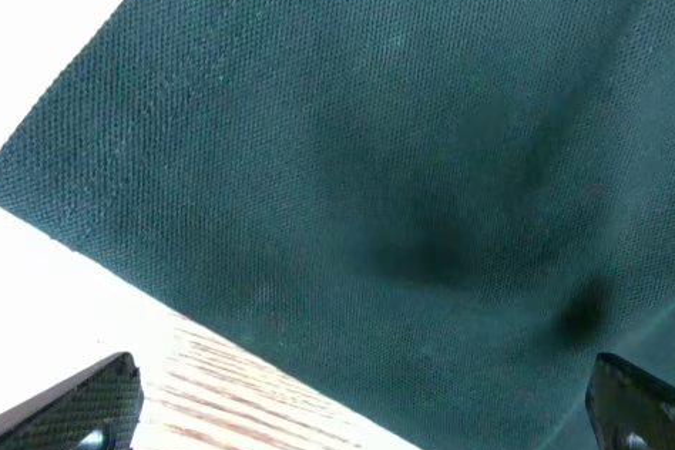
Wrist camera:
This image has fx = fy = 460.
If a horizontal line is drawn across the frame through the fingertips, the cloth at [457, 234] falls above it.
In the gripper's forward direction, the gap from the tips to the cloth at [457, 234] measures 25 millimetres.
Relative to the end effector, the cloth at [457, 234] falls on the right.
